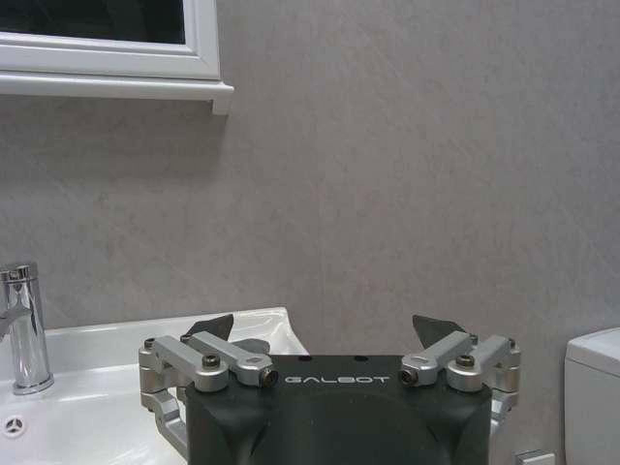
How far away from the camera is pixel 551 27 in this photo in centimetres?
85.7

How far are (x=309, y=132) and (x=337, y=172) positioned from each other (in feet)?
0.311

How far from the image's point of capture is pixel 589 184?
90.1cm

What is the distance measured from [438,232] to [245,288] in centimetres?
42.0

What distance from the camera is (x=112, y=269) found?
2.100 ft

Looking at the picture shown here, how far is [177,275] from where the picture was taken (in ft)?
2.194

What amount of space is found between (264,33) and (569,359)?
38.48 inches

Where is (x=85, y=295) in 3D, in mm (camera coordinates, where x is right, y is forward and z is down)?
(-369, 631, 103)

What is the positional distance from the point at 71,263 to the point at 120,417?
26.5cm

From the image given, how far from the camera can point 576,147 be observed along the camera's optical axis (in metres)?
0.888

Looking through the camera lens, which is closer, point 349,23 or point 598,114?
point 349,23

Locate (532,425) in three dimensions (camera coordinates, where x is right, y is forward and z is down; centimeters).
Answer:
(53.7, 88.1, 45.2)

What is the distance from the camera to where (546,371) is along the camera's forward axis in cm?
88.7

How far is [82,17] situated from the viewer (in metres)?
0.549

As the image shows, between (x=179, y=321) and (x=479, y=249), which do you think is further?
(x=479, y=249)

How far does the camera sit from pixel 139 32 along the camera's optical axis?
568 mm

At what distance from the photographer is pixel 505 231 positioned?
845 mm

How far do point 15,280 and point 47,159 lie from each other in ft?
0.677

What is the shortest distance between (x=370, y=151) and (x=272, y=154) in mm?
198

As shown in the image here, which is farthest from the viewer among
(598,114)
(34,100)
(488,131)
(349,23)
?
(598,114)

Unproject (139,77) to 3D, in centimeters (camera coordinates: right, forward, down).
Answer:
(-24.0, 54.4, -22.8)

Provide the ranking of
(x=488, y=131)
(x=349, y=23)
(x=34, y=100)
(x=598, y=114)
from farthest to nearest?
1. (x=598, y=114)
2. (x=488, y=131)
3. (x=349, y=23)
4. (x=34, y=100)

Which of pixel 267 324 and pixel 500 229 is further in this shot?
pixel 500 229
